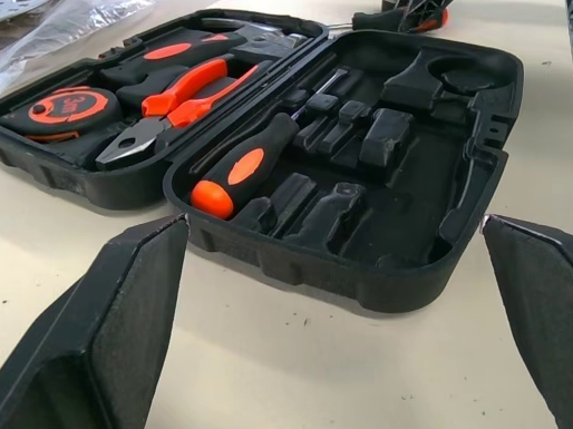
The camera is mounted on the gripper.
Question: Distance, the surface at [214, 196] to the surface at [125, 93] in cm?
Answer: approx 13.4 centimeters

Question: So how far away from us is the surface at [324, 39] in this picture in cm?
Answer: Its depth is about 34.2 centimeters.

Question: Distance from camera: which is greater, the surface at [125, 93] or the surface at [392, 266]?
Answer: It's the surface at [125, 93].

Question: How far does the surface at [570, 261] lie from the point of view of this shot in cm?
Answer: Roughly 7.1 centimeters.

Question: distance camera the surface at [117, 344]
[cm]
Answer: I'd estimate 6.6 centimeters.

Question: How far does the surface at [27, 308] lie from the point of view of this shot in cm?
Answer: Looks like 19.8 centimeters.

